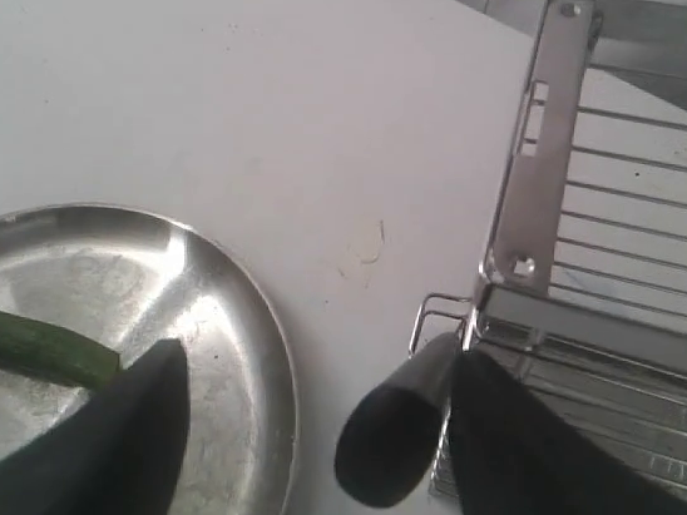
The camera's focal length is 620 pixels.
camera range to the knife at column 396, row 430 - 4.8 in
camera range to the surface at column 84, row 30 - 18.5 in
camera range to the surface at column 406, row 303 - 13.9 in
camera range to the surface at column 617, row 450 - 12.2 in
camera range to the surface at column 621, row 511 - 2.7 in
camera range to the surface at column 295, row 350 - 13.4 in
